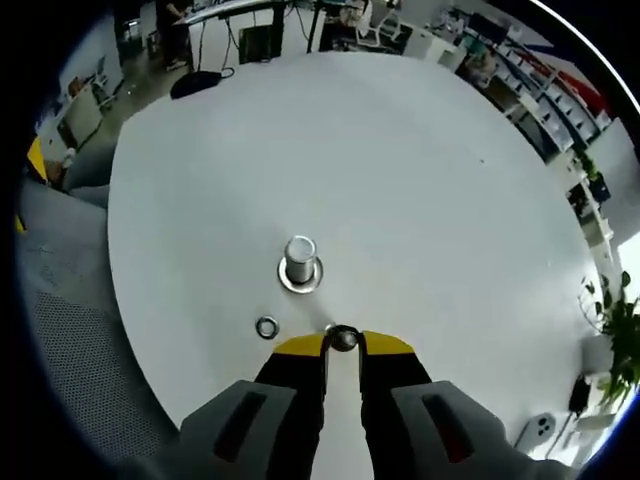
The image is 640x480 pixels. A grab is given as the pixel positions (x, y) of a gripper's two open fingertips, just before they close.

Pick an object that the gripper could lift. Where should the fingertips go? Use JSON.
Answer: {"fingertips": [[293, 235], [306, 296]]}

